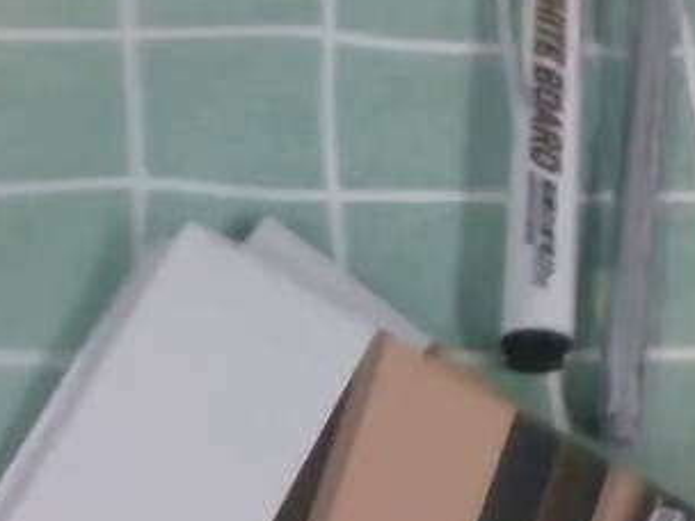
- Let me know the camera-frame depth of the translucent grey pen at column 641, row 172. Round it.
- The depth is 14in.
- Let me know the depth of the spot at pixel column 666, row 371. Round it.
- The depth is 13in.
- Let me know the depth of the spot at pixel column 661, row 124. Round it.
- The depth is 14in.
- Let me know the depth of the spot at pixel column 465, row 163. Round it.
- The depth is 14in.
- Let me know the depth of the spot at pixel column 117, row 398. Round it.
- The depth is 11in.
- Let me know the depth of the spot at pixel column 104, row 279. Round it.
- The depth is 12in.
